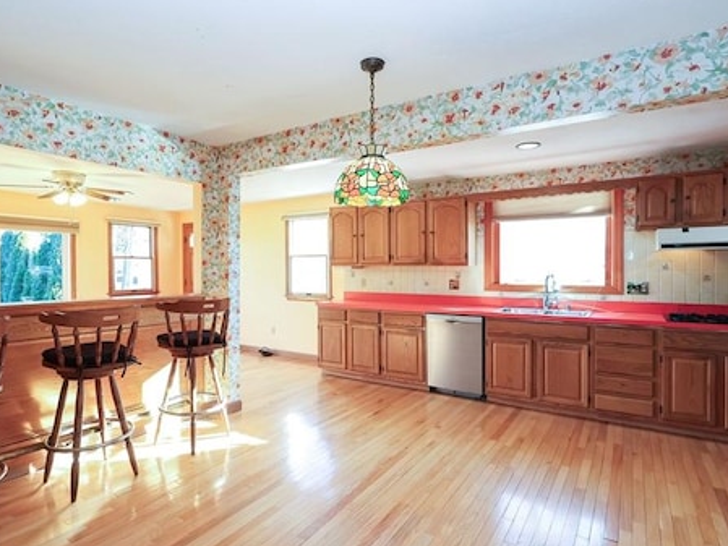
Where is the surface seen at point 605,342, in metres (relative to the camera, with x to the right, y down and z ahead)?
(2.02, 0.60, 3.89)

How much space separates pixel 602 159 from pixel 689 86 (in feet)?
6.89

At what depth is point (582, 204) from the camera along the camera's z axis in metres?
4.62

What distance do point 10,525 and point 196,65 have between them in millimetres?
2555

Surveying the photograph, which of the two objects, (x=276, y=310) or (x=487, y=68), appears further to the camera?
(x=276, y=310)

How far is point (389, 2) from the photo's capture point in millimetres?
1995

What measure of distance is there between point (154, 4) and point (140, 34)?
320mm

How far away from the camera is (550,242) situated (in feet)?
15.8

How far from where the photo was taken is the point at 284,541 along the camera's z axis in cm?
207

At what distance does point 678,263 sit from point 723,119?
1.34 meters

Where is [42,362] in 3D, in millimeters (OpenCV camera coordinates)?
(-1902, 532, 2644)

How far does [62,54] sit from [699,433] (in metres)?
4.89

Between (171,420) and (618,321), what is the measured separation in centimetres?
376

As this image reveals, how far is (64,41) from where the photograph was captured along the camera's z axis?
2.28m

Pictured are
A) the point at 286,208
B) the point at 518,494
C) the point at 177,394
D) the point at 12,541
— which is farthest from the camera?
the point at 286,208

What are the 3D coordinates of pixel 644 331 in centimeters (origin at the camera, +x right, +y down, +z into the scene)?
(224, 48, 374)

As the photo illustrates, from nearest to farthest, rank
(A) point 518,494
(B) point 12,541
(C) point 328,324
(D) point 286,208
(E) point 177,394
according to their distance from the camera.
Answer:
1. (B) point 12,541
2. (A) point 518,494
3. (E) point 177,394
4. (C) point 328,324
5. (D) point 286,208

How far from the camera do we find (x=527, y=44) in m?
2.39

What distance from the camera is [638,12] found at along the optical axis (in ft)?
6.94

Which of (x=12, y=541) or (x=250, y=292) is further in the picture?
(x=250, y=292)

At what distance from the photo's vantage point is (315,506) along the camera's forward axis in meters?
2.40

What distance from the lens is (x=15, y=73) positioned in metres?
2.61

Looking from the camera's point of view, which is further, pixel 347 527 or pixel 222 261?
pixel 222 261
